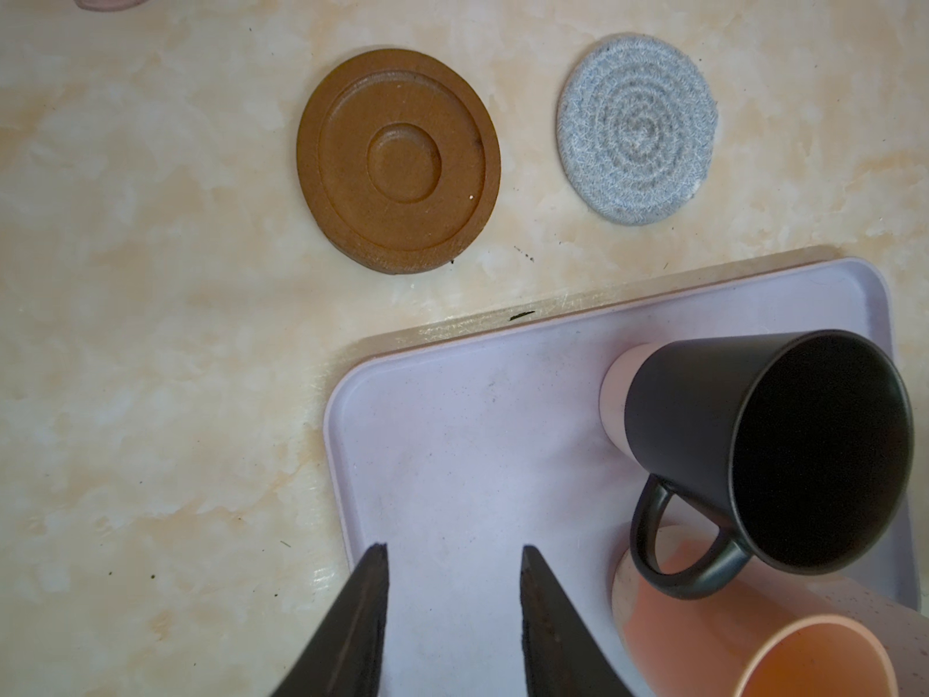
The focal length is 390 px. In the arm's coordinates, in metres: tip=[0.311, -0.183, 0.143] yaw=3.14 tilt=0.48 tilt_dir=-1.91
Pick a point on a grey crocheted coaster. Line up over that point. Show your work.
Grey crocheted coaster: at (637, 107)
Going straight down, the gripper lands at: (410, 434)
Offset right in the image ~ 0.138 m
Offset up in the image ~ 0.181 m
Image right, in the arm's axes = (cos(yaw), sin(yaw)) = (cos(3.14), sin(3.14)) = (-1.000, 0.002)
Image up, in the arm's axes = (-sin(yaw), cos(yaw)) = (-0.002, -1.000)
Move = offset right * image right + offset up * image up = 0.138 * (-1.000, 0.002) + 0.181 * (-0.002, -1.000) = (-0.138, -0.181) m
New position = tip + move = (0.311, -0.183) + (-0.138, -0.181) = (0.173, -0.364) m
Length of the move = sqrt((-0.138)**2 + (-0.181)**2) = 0.228 m
Lined up to begin with (within 0.02 m)? 0.228 >= 0.02, so no
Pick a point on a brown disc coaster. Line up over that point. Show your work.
Brown disc coaster: at (397, 134)
Going straight down, the gripper lands at: (410, 434)
Offset right in the image ~ -0.007 m
Offset up in the image ~ 0.155 m
Image right, in the arm's axes = (cos(yaw), sin(yaw)) = (cos(3.14), sin(3.14)) = (-1.000, 0.002)
Image up, in the arm's axes = (-sin(yaw), cos(yaw)) = (-0.002, -1.000)
Move = offset right * image right + offset up * image up = -0.007 * (-1.000, 0.002) + 0.155 * (-0.002, -1.000) = (0.007, -0.155) m
New position = tip + move = (0.311, -0.183) + (0.007, -0.155) = (0.318, -0.338) m
Length of the move = sqrt(0.007**2 + (-0.155)**2) = 0.155 m
Lined up to begin with (within 0.02 m)? 0.155 >= 0.02, so no
